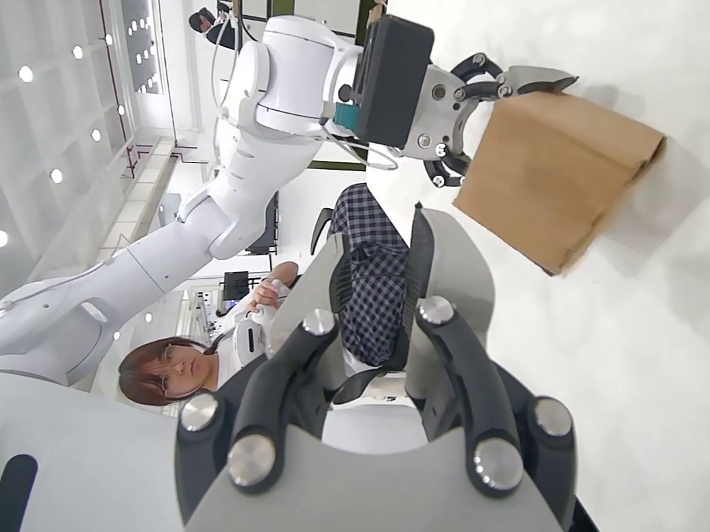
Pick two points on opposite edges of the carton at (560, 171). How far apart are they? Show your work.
True size ≈ 8.2 cm
Edges: (489, 120), (614, 210)
Size in the image = √((614 - 489)² + (210 - 120)²) = 154 px
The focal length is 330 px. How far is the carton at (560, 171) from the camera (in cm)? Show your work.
Depth = focal length · true size / size in the image = 330 · 8.2 / 154 = 17.6 cm
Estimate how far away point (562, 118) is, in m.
0.17
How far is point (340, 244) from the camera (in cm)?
12.1
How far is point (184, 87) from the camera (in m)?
5.74
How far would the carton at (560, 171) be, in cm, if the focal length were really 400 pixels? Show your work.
Depth = focal length · true size / size in the image = 400 · 8.2 / 154 = 21.3 cm
